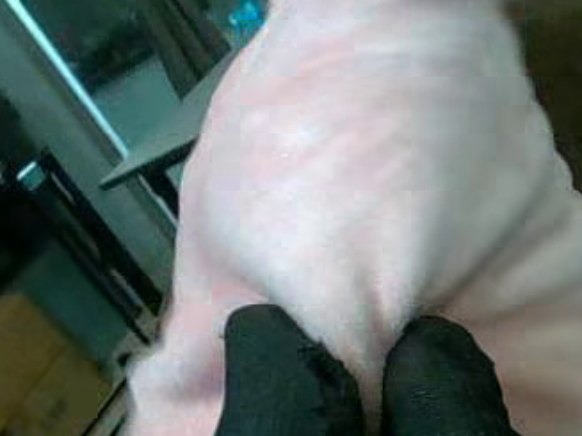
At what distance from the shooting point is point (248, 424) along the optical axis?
0.069 metres

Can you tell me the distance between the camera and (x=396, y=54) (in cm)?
12.4

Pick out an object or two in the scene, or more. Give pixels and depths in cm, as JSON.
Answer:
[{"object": "pink fabric", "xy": [387, 152], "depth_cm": 10.5}]

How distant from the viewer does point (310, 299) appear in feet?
0.283

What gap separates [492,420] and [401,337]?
0.017 meters

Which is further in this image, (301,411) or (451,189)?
(451,189)

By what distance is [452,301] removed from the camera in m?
0.099

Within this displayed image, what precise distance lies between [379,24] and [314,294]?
0.068 metres

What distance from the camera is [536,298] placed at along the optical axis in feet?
0.349

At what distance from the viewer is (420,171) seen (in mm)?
102

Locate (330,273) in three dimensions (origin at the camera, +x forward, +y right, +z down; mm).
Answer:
(89, 5, 7)

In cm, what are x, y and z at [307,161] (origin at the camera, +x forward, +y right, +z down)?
(10.9, 0.2, -0.8)

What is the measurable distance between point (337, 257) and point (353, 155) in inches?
0.83

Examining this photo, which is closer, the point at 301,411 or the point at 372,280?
the point at 301,411

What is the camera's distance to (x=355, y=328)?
83 millimetres

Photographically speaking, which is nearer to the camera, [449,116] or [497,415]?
[497,415]

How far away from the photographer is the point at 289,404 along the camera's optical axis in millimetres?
67

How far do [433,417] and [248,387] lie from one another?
19 mm
